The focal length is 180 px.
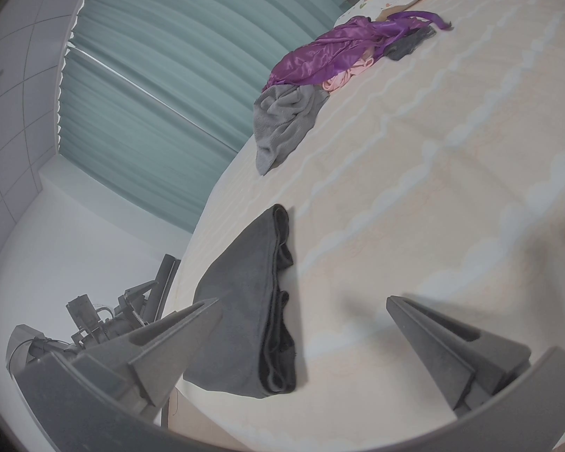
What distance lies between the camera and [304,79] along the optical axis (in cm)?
33.5

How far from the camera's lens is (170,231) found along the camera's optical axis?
2472 millimetres

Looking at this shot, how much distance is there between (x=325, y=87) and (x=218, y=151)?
1.593 meters

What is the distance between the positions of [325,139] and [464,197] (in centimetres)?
21.9

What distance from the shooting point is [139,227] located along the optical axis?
217.9 cm

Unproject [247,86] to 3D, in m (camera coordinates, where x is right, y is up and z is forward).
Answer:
(-0.312, 1.127, 1.233)

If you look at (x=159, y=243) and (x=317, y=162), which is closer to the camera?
(x=317, y=162)

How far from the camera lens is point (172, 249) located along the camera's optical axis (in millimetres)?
2393

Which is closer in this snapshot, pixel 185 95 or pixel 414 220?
pixel 414 220

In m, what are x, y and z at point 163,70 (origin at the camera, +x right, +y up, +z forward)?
(-1.061, 1.282, 1.065)

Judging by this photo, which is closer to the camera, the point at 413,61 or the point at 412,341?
the point at 412,341

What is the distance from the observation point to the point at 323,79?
331mm

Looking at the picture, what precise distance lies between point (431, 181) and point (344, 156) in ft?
0.377

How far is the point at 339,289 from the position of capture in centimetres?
13.0

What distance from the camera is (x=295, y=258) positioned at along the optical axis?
0.631 feet

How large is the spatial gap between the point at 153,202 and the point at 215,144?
4.436 feet

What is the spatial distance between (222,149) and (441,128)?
1.856m

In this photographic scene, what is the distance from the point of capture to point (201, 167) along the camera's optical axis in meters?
1.832

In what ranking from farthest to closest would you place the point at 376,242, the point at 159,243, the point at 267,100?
the point at 159,243 > the point at 267,100 > the point at 376,242

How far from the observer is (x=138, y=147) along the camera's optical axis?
1598 mm

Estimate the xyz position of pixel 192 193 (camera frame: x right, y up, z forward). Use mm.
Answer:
(-1123, 379, 2115)

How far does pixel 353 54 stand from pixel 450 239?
0.404 meters

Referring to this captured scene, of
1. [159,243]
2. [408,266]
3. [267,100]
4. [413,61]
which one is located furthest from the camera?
[159,243]
